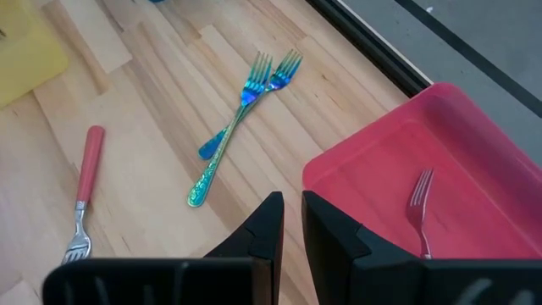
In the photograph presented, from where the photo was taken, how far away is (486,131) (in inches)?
10.37

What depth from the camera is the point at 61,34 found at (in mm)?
401

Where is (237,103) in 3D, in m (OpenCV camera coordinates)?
(-0.040, -0.064, 0.352)

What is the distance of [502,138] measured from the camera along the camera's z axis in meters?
0.255

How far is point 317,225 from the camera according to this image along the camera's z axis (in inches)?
3.26

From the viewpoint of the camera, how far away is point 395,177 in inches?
12.30

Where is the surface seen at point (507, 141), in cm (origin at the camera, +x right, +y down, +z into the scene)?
(22.3, -1.1, 25.3)

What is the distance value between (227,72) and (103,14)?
22.2cm

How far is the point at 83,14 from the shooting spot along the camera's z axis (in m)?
0.412

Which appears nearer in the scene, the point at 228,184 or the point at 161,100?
the point at 228,184

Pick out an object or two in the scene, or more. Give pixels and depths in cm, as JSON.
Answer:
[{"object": "red tray", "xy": [474, 145], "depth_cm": 28.4}]

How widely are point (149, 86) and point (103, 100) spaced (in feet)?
0.204

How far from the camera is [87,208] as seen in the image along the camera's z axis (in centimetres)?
31.5

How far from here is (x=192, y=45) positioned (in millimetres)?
385

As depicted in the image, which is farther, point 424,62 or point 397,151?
point 424,62

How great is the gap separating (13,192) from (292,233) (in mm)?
333

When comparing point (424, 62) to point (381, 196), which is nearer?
point (381, 196)

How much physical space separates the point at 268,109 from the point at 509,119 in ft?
4.624
